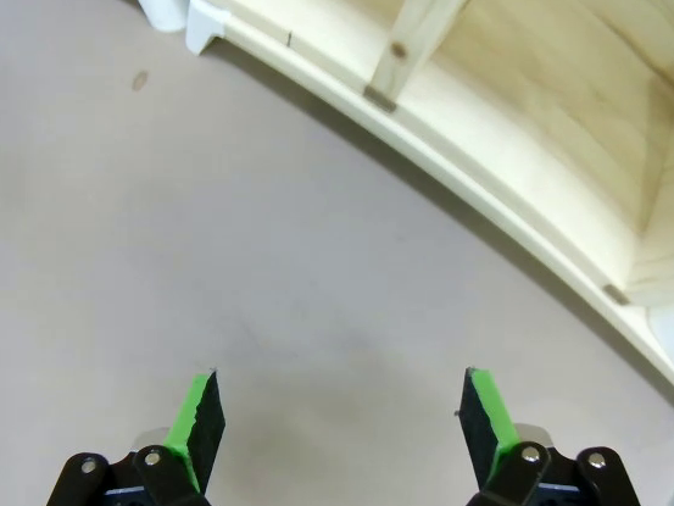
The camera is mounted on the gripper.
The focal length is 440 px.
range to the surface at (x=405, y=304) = 0.281 m.
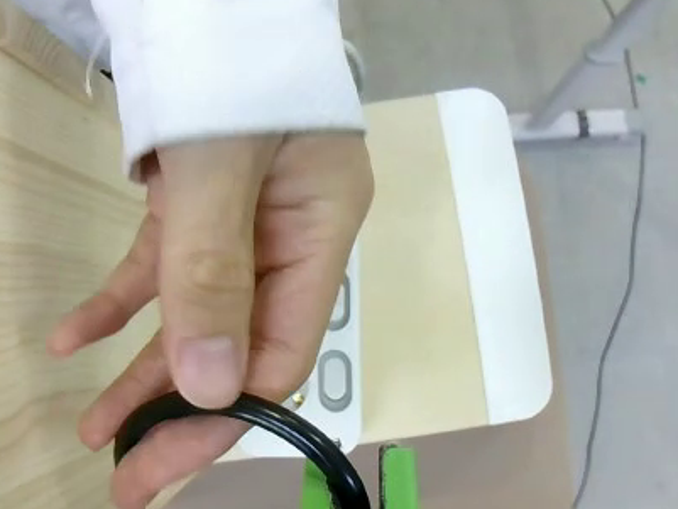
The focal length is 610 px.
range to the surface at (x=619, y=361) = 1.254 m.
